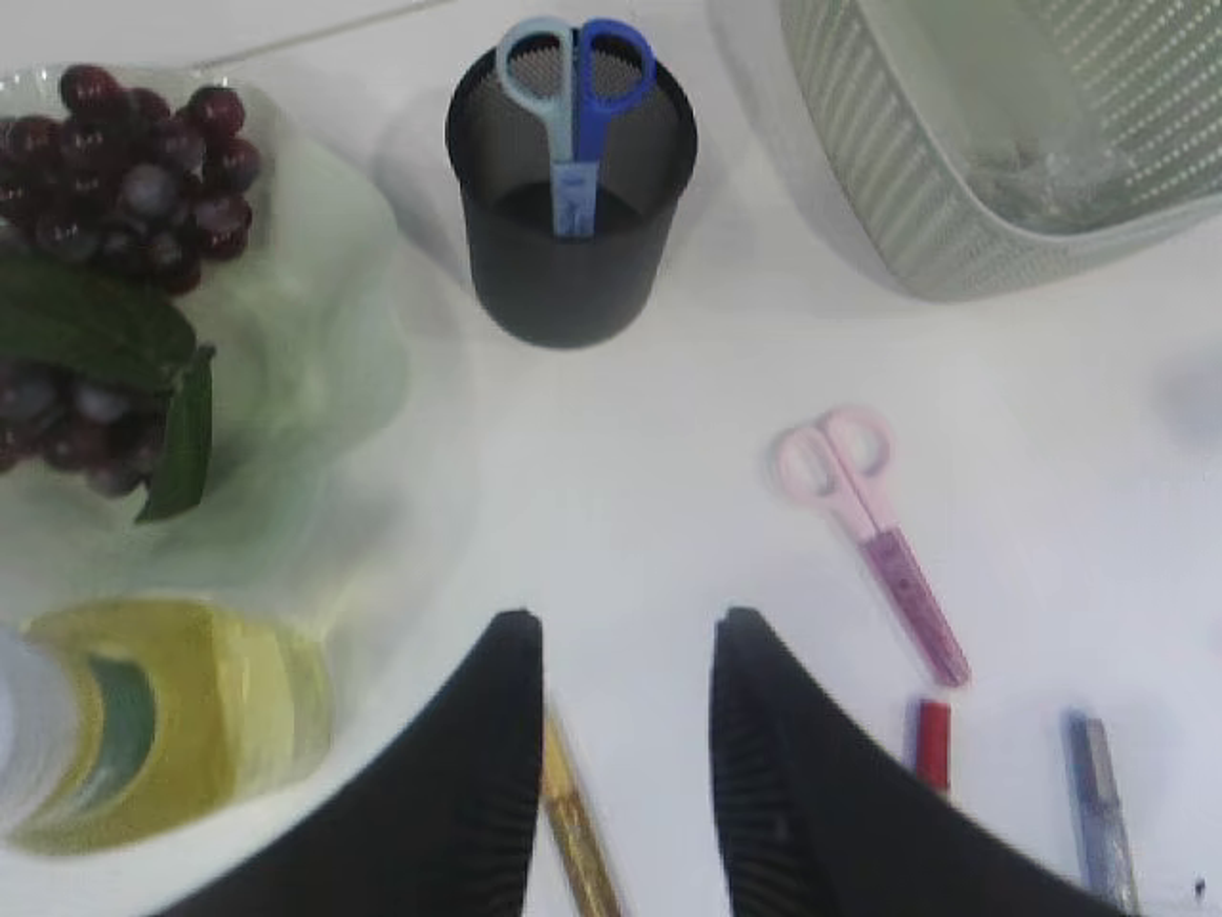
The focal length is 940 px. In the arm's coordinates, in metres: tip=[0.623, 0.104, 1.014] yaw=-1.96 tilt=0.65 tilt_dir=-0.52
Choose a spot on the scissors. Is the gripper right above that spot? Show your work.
Scissors: at (579, 115)
Spot straight below the gripper: (557, 688)
Gap right in the image ≈ -0.001 m
Gap up in the image ≈ 0.174 m
Image right, in the arm's axes = (cos(yaw), sin(yaw)) = (cos(-1.96), sin(-1.96)) = (-0.379, -0.925)
Image up, in the arm's axes = (-sin(yaw), cos(yaw)) = (0.925, -0.379)
Move = gap right · image right + gap up · image up = -0.001 · (-0.379, -0.925) + 0.174 · (0.925, -0.379) = (0.161, -0.065) m
Target = tip + move = (0.623, 0.104) + (0.161, -0.065) = (0.784, 0.039) m
Length of the move = √(0.161² + (-0.065)²) = 0.174 m
Lined up (within 0.02 m)? 0.174 ≥ 0.02, so no
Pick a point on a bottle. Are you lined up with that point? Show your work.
Bottle: at (155, 711)
Spot straight below the gripper: (557, 688)
Gap right in the image ≈ -0.094 m
Gap up in the image ≈ -0.006 m
Image right, in the arm's axes = (cos(yaw), sin(yaw)) = (cos(-1.96), sin(-1.96)) = (-0.379, -0.925)
Image up, in the arm's axes = (-sin(yaw), cos(yaw)) = (0.925, -0.379)
Move = gap right · image right + gap up · image up = -0.094 · (-0.379, -0.925) + (-0.006) · (0.925, -0.379) = (0.030, 0.089) m
Target = tip + move = (0.623, 0.104) + (0.030, 0.089) = (0.653, 0.193) m
Length of the move = √(0.030² + 0.089²) = 0.094 m
Lined up (within 0.02 m)? 0.094 ≥ 0.02, so no
